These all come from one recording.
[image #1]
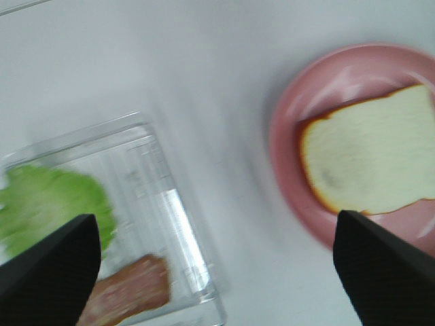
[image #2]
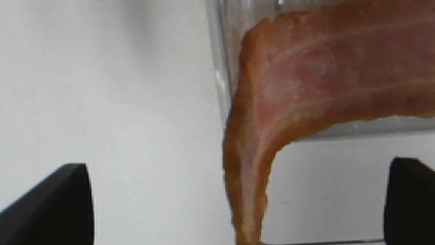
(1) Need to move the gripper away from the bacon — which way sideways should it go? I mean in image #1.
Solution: Right.
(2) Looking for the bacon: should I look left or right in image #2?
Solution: Right.
